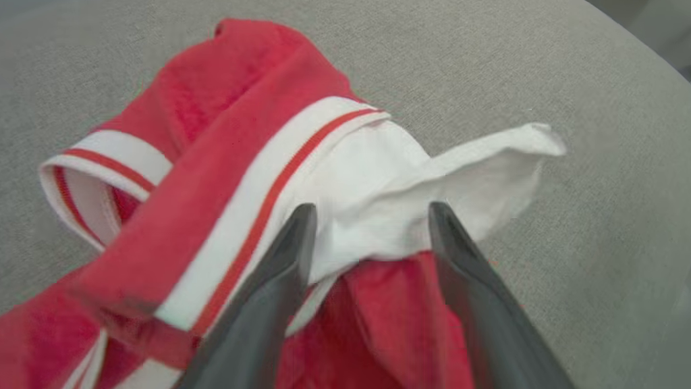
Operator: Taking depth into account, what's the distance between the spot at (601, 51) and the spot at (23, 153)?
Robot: 19.7 in
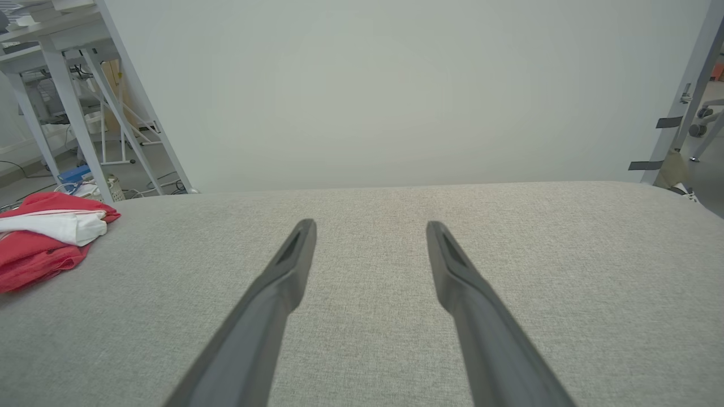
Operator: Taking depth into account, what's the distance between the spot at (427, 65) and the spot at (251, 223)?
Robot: 17.4 in
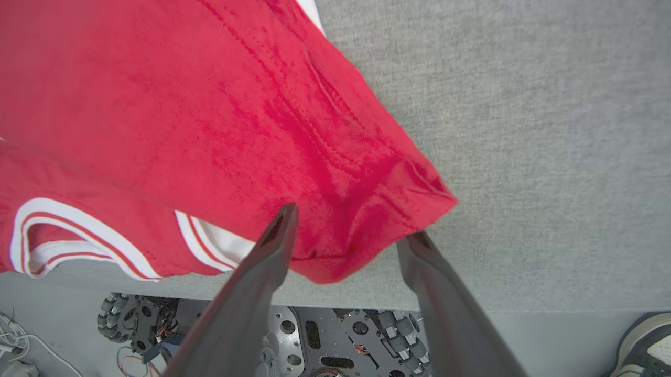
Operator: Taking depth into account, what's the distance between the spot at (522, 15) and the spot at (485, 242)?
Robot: 3.9 in
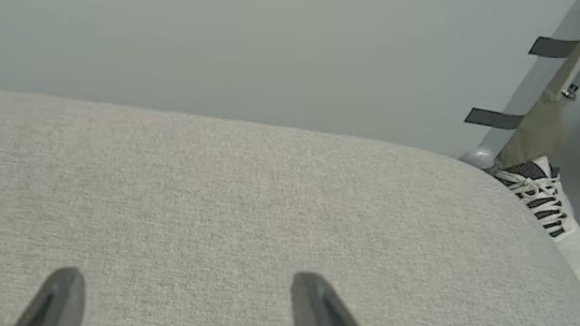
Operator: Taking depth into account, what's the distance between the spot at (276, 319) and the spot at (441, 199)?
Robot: 7.3 in
